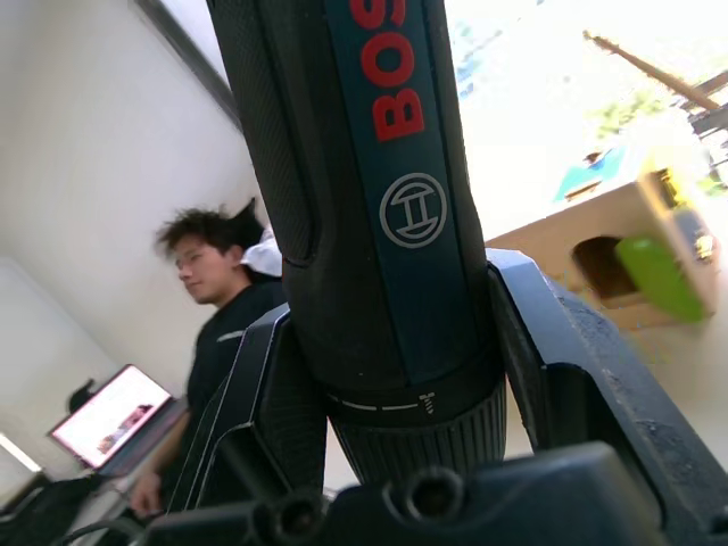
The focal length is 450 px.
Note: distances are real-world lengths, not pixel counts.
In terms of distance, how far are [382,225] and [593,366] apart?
0.034 m

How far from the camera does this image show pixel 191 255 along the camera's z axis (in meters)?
1.068

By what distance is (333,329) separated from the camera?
0.073m

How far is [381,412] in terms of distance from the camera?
0.257 ft

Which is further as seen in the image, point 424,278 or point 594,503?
point 424,278

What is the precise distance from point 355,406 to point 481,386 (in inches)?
0.90

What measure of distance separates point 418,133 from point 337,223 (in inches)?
0.67

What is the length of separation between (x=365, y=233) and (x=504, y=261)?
2.9 centimetres

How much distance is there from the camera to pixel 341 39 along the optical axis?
0.187 ft

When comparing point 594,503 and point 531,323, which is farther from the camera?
point 531,323

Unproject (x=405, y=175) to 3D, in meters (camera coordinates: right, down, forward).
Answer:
(0.006, -0.013, 0.063)

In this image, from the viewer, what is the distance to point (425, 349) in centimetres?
7.3

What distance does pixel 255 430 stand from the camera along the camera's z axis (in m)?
0.062

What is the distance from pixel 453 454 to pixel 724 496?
1.71 inches

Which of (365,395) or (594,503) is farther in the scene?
(365,395)

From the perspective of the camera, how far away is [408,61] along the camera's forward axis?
0.197 ft

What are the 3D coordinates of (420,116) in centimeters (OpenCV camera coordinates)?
(0.8, -2.1, 6.2)

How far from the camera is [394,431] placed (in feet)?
0.262

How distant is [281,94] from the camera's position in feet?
0.197

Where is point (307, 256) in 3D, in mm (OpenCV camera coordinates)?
(-9, -2, 69)

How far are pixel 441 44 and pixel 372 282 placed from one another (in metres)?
0.036
